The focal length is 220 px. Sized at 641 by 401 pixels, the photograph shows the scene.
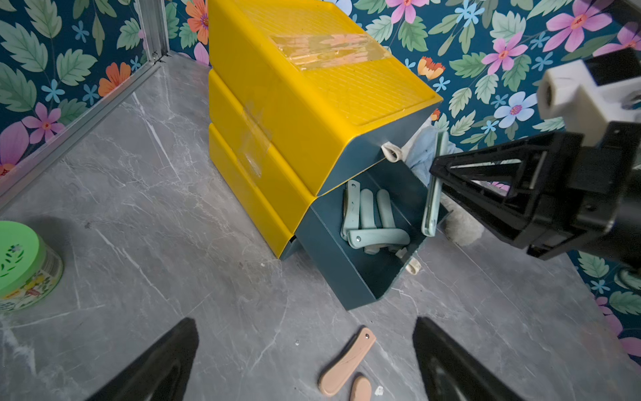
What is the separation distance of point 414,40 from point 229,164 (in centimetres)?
45.8

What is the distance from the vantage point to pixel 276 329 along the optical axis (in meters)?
0.282

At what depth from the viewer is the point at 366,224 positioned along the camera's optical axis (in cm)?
30.7

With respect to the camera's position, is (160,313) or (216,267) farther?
(216,267)

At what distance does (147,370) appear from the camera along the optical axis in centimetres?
6.5

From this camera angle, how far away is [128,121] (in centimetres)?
37.3

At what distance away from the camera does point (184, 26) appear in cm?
49.2

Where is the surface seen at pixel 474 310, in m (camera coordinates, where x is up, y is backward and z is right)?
(-0.185, -0.406, 0.300)

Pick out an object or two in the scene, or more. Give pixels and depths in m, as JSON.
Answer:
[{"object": "teal knife", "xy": [431, 194], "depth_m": 0.219}]

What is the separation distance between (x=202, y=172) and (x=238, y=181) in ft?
0.277

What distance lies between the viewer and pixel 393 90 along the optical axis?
22.5 centimetres

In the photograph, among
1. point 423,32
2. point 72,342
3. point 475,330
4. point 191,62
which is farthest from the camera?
point 191,62

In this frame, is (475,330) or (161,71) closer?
(475,330)

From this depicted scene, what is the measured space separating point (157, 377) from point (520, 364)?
551mm

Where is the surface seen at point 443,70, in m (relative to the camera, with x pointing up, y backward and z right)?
(0.282, -0.508, 0.305)

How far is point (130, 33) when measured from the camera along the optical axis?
45.0 cm

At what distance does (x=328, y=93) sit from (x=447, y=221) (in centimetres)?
44.0

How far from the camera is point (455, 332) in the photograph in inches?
14.43
